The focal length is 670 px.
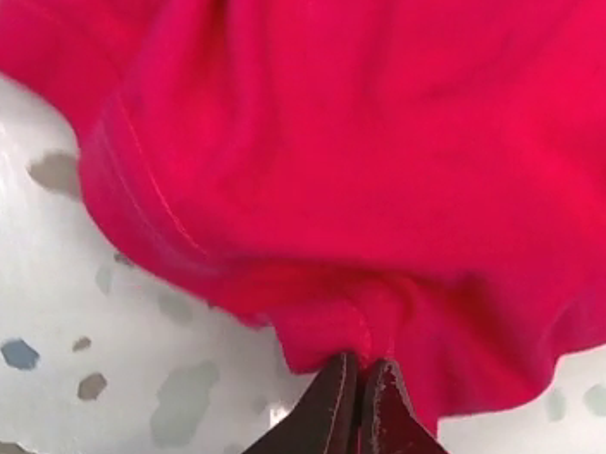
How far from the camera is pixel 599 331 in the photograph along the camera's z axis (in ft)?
0.682

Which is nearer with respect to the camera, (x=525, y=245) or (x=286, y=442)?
(x=286, y=442)

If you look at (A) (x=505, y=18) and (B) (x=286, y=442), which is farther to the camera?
(A) (x=505, y=18)

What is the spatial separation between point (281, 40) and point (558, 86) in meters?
0.086

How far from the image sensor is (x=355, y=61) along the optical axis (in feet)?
0.603

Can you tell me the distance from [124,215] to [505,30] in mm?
120

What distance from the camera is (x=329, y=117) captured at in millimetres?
183

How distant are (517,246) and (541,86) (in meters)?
0.050

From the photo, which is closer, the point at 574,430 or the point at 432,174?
the point at 432,174

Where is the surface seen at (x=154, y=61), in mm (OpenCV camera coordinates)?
(-36, -40, 173)

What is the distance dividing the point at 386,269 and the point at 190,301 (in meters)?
0.061

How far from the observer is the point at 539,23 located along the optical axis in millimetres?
198

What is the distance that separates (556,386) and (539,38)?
0.120 metres

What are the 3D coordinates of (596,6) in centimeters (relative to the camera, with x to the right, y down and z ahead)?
(9.0, -6.9, 20.0)

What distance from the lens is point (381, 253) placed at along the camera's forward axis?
0.183 meters

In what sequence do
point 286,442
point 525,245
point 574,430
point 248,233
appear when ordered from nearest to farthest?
point 286,442, point 248,233, point 525,245, point 574,430

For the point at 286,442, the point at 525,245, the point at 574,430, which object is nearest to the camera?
the point at 286,442

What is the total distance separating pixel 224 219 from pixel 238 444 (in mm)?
75

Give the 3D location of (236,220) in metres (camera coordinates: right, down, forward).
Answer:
(-0.016, -0.001, 0.173)

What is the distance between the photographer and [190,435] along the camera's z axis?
202mm

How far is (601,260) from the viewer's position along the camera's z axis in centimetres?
20.0

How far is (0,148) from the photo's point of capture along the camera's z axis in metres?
0.198

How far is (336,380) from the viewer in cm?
12.6
